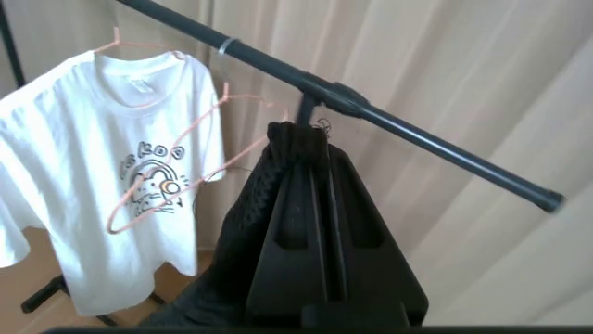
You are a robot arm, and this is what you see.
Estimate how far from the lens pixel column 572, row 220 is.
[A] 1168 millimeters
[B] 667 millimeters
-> B
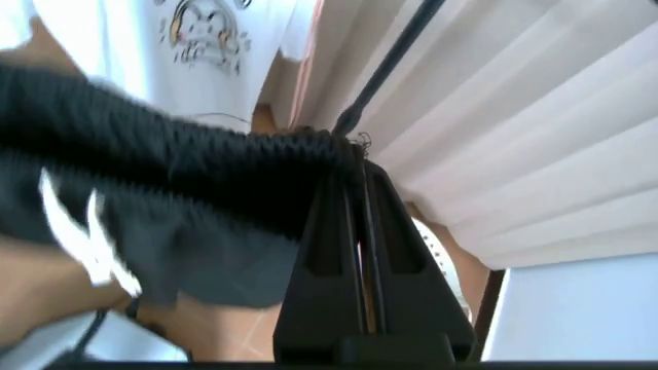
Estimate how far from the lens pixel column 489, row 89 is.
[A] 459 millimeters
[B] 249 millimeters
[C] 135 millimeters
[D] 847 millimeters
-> D
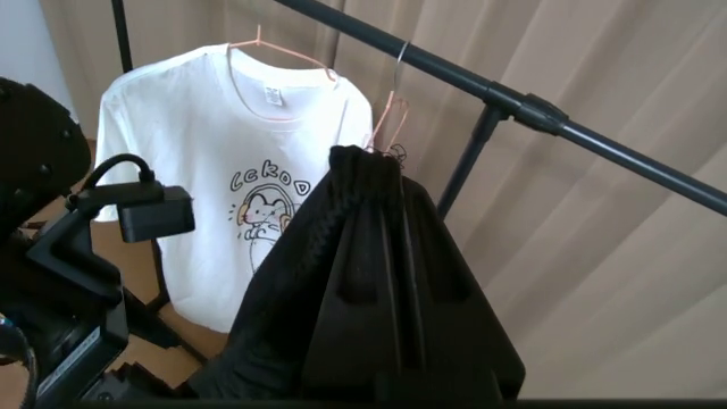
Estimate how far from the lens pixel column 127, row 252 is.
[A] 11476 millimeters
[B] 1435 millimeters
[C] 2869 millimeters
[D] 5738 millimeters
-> B
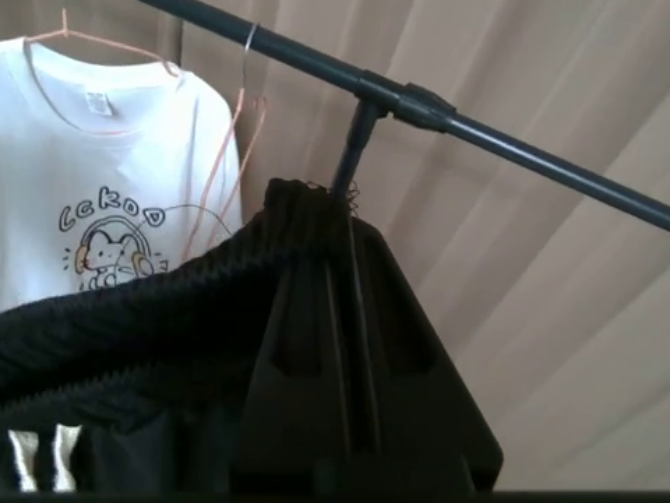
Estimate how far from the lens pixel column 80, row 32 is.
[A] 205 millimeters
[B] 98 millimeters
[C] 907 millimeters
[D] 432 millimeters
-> C
